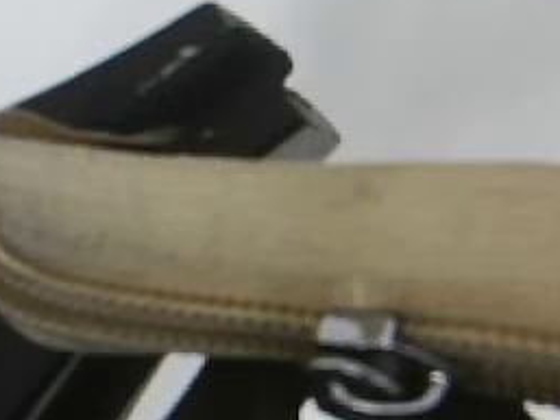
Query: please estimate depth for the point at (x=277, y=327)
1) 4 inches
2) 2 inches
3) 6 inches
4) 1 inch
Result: 1
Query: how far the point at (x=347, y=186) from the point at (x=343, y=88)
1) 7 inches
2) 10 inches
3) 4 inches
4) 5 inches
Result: 2
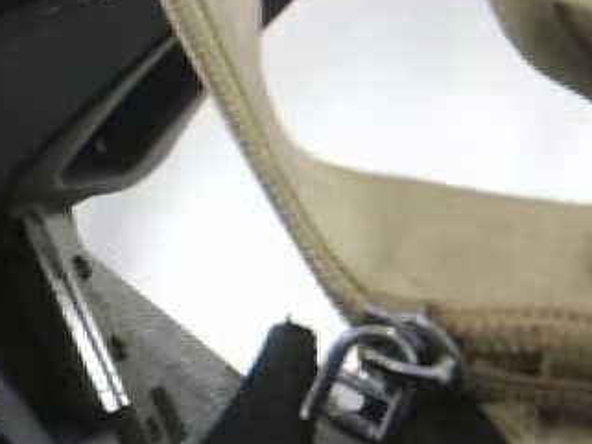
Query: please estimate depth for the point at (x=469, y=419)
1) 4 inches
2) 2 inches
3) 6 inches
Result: 1
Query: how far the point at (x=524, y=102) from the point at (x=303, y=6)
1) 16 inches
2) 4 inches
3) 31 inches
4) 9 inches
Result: 2
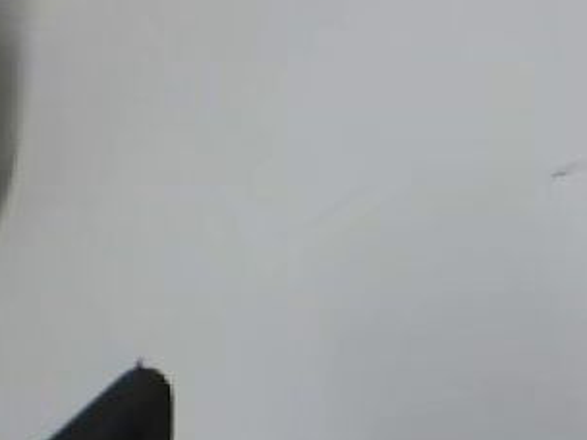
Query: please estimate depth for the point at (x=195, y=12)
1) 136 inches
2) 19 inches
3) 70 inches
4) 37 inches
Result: 2
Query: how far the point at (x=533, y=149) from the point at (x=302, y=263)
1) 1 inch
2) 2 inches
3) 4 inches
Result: 3
